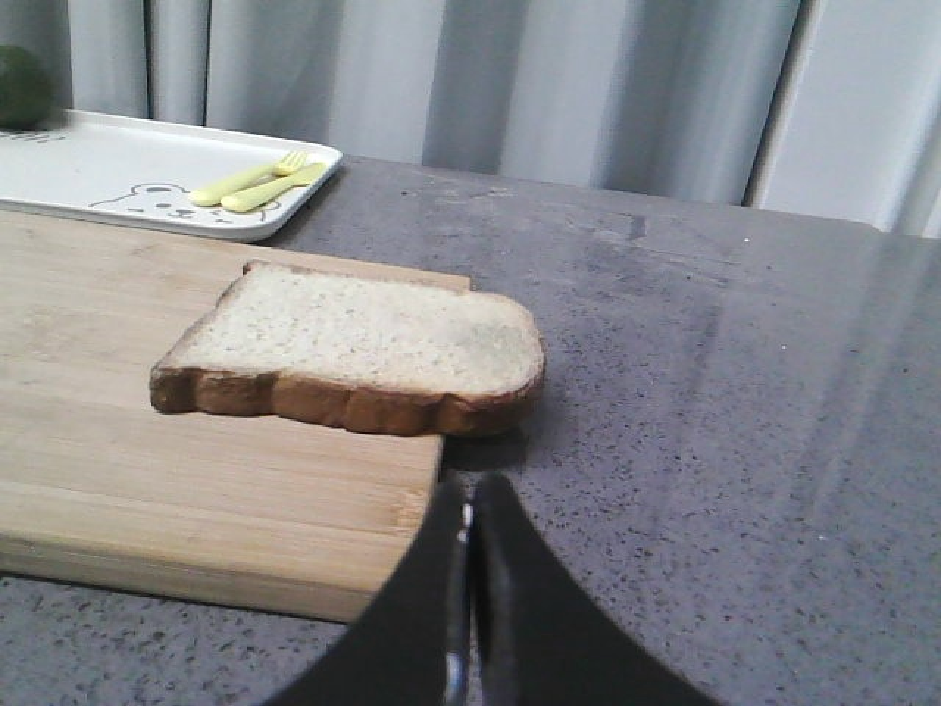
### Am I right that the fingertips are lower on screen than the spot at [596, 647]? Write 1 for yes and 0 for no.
0.

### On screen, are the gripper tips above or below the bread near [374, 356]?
Below.

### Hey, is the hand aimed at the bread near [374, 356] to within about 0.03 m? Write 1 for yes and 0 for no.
0

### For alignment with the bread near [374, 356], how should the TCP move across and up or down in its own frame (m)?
0.039 m to the left, 0.033 m down.

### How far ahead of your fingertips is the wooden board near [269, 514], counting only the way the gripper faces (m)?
0.083 m.

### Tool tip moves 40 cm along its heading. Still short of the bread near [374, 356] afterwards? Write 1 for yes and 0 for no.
0

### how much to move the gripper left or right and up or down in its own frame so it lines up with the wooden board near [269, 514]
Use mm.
61 mm to the left, 53 mm down.

